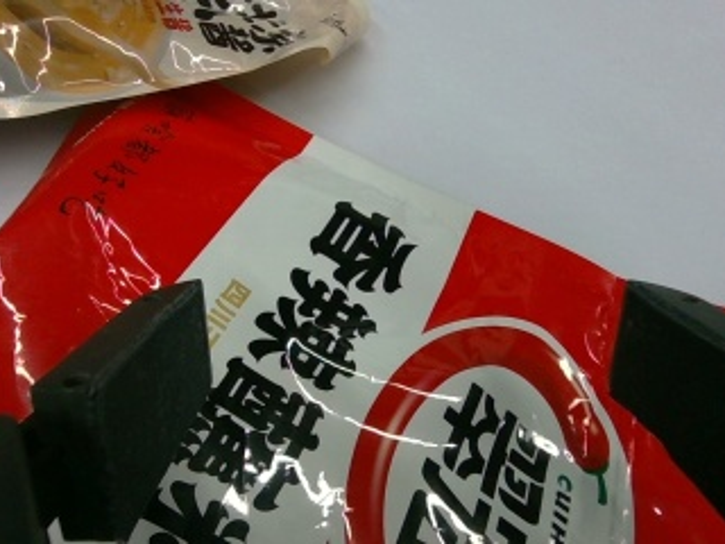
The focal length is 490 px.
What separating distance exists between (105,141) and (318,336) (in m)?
0.075

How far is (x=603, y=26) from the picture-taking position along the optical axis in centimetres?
22.4

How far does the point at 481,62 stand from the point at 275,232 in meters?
0.123

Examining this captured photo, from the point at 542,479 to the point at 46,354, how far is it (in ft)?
0.366

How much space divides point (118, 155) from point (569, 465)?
0.445 ft

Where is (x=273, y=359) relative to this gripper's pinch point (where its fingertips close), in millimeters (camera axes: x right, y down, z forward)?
(-31, 14, 4)

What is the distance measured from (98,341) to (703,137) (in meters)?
0.225

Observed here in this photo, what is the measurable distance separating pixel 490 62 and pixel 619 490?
0.161m

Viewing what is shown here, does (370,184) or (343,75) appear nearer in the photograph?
(370,184)

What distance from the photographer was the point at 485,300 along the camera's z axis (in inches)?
5.45

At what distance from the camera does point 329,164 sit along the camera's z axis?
15.5 centimetres

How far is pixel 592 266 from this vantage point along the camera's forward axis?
15.2cm

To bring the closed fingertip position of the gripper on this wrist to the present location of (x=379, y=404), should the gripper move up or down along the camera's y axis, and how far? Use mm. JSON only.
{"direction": "down", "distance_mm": 25}

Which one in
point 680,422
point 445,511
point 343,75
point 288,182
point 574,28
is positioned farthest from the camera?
point 574,28

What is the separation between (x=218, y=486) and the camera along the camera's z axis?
0.101m

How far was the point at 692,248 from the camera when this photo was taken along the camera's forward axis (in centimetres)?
16.5

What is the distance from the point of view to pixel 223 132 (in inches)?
5.72

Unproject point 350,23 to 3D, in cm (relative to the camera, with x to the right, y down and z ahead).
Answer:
(-0.4, -8.6, 17.1)

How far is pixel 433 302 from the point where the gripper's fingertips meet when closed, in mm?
25

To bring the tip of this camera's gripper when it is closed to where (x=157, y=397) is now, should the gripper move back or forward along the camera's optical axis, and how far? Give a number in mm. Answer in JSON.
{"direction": "back", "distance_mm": 39}

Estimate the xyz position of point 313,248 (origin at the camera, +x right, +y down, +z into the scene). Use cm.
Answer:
(-1.3, -0.6, 13.3)

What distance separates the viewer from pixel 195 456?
0.102 meters

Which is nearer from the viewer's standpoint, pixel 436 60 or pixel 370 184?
pixel 370 184

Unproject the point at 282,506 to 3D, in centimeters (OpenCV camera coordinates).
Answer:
(-1.7, 4.9, 10.2)

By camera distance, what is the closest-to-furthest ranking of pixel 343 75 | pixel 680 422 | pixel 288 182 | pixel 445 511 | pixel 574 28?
pixel 680 422, pixel 445 511, pixel 288 182, pixel 343 75, pixel 574 28

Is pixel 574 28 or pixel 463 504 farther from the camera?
pixel 574 28

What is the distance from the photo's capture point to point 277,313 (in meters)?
0.122
